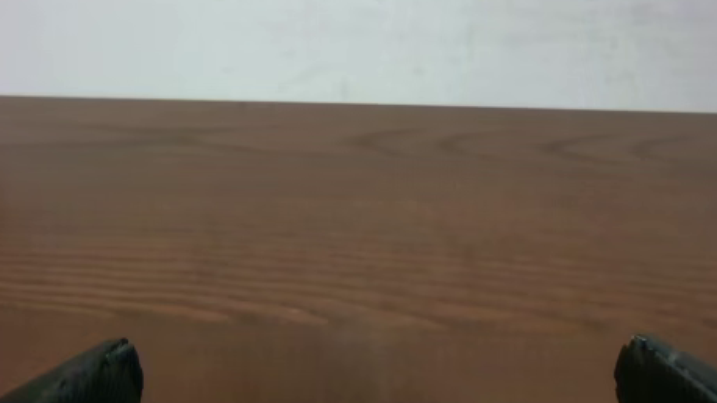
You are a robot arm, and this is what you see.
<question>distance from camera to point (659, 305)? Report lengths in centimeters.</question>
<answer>Approx. 32.7 cm</answer>
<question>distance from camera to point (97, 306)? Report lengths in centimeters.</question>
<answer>Approx. 33.4 cm</answer>
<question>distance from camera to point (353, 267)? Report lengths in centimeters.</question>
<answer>Approx. 36.2 cm</answer>
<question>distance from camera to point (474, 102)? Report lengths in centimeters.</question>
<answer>Approx. 58.1 cm</answer>
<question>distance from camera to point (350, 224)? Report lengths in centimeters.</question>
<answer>Approx. 40.4 cm</answer>
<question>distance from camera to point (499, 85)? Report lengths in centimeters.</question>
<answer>Approx. 56.7 cm</answer>
